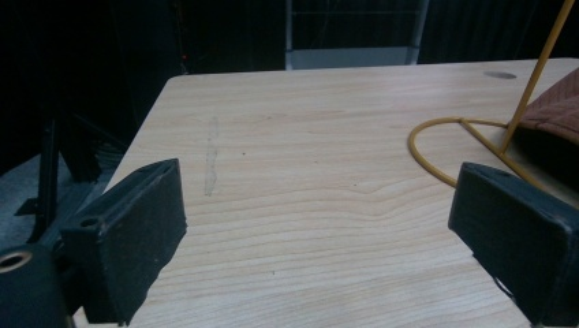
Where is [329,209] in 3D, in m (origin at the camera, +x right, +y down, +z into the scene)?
(0.030, 0.034, 0.223)

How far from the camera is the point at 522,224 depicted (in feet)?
0.228

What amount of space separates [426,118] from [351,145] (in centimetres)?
12.1

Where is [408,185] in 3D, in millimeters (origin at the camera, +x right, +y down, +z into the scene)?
(100, 17, 247)

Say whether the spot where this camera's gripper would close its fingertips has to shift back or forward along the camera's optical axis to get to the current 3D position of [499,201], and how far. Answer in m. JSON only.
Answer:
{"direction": "back", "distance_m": 0.037}

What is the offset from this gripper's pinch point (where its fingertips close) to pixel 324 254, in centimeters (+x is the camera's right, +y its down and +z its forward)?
(1.2, 4.9, 7.3)

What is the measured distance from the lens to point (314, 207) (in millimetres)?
226

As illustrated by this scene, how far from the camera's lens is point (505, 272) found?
74 mm

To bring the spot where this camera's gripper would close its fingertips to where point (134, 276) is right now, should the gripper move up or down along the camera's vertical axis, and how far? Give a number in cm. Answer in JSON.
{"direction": "down", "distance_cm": 1.9}

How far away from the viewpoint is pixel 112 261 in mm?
61

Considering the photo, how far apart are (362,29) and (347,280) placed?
1870 millimetres

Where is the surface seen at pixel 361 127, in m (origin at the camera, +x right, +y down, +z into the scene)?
(0.082, -0.042, 0.341)

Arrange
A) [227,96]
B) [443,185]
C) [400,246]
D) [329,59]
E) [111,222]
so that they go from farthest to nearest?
[329,59]
[227,96]
[443,185]
[400,246]
[111,222]

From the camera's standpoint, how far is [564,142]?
0.981 ft

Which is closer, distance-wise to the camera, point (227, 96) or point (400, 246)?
point (400, 246)

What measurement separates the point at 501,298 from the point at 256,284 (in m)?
0.135

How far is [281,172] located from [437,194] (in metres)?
0.129

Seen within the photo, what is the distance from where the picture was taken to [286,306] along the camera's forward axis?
0.157 meters

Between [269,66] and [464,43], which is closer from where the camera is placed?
[269,66]

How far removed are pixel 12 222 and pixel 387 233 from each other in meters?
1.549

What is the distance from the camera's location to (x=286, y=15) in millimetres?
1667

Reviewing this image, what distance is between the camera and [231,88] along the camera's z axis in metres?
0.457

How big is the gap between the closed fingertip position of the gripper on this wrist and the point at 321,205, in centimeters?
11.7

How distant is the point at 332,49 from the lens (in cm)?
177.2

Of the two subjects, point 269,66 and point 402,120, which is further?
point 269,66

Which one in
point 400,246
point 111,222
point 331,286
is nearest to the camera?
point 111,222

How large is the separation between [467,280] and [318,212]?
100mm
